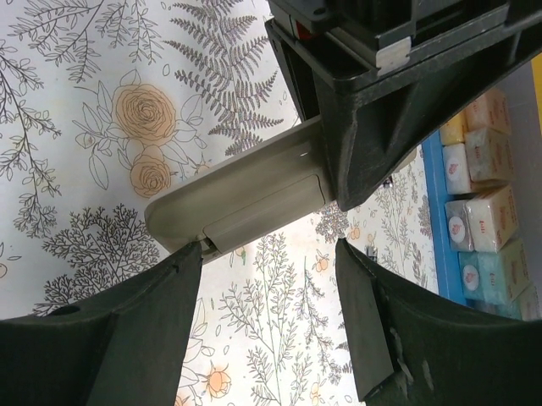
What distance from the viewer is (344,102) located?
91mm

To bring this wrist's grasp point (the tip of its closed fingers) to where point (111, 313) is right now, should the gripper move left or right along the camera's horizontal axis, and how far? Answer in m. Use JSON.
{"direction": "left", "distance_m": 0.033}

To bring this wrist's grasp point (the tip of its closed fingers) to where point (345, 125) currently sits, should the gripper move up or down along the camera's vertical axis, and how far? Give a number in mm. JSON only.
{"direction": "up", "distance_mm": 43}

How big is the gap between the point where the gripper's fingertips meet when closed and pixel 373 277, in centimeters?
5.9

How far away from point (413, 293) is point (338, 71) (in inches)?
2.45

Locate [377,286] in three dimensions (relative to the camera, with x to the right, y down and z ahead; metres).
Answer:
(0.030, 0.022, 0.094)

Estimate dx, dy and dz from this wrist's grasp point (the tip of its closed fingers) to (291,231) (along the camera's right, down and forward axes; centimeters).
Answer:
(1.9, 0.2, 13.1)

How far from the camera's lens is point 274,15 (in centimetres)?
11.9

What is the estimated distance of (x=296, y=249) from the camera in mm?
283

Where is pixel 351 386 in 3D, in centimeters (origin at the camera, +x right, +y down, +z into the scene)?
(7.5, 16.9, 31.0)

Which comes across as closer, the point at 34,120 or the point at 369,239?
the point at 34,120

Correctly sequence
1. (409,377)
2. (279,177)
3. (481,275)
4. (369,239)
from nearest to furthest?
(409,377) < (279,177) < (369,239) < (481,275)

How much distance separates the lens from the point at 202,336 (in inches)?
8.62

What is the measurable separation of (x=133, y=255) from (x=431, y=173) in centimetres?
40.1

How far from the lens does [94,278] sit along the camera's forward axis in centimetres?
18.1

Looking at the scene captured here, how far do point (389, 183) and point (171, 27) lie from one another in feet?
0.890

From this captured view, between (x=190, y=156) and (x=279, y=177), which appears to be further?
(x=190, y=156)

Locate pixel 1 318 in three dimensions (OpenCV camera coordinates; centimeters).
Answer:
(-12.6, 5.2, 15.3)

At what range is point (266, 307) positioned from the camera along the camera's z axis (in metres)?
0.255

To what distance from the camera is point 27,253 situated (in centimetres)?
16.3

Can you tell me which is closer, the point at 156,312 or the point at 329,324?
the point at 156,312

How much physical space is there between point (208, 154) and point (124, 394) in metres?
0.181

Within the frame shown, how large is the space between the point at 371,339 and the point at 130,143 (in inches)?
6.83

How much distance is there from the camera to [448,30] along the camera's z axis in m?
0.084

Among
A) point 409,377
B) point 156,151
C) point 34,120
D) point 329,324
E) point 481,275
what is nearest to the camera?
point 409,377

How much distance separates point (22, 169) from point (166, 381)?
0.442 feet

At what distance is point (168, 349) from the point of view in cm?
10.1
